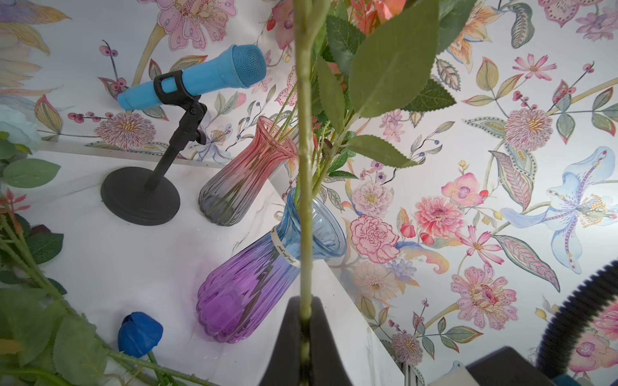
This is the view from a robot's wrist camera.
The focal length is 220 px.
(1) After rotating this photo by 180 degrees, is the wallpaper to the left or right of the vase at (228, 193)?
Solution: Left.
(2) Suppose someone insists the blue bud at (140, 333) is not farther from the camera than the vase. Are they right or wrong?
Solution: Right.
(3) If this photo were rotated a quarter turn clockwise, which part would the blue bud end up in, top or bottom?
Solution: Top.
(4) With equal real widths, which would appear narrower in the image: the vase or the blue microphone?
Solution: The vase.
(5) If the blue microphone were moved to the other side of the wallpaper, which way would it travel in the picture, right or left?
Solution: Right.
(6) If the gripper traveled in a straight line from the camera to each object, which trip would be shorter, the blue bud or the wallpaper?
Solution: The blue bud.
